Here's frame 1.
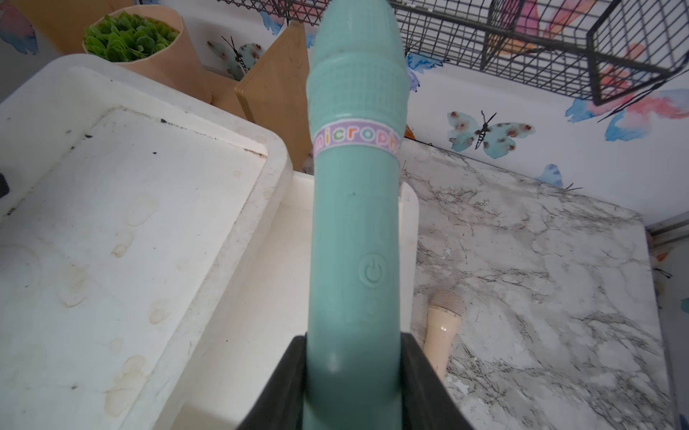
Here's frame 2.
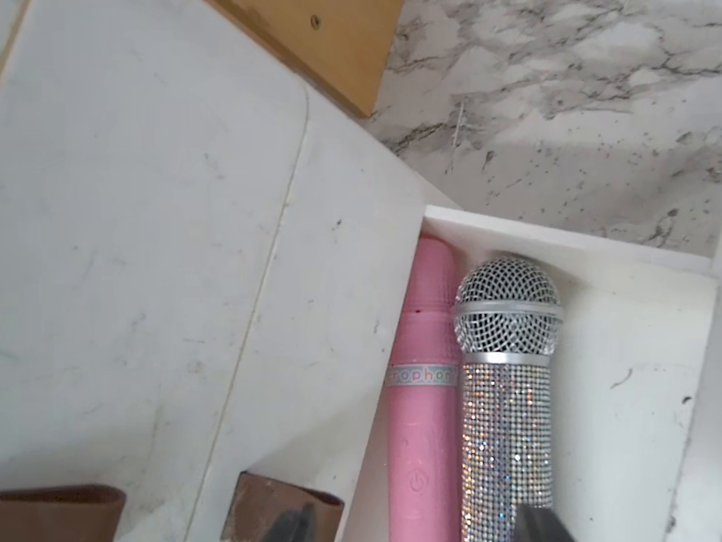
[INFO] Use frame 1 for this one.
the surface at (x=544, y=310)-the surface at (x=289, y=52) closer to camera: The surface at (x=289, y=52).
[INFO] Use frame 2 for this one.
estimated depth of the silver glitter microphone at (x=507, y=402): 20.9 centimetres.
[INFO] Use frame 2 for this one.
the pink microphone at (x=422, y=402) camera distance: 23.8 centimetres.
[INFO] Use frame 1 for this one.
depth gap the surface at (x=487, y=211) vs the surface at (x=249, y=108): 17.2 centimetres.
